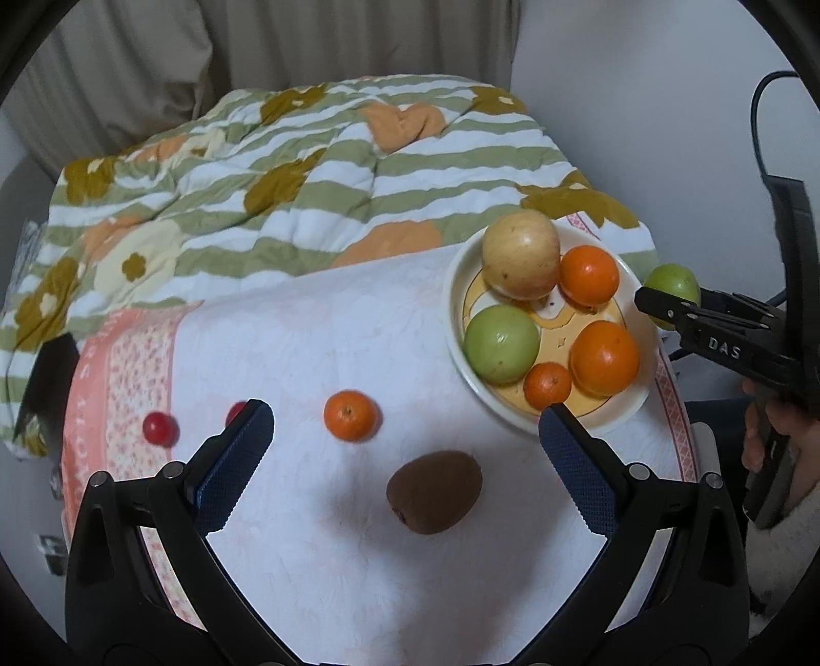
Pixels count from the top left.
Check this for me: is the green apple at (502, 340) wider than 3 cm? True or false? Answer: true
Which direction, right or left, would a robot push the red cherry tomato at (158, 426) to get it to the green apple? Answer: right
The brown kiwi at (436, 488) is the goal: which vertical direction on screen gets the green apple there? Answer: down
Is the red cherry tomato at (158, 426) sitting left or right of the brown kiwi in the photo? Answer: left
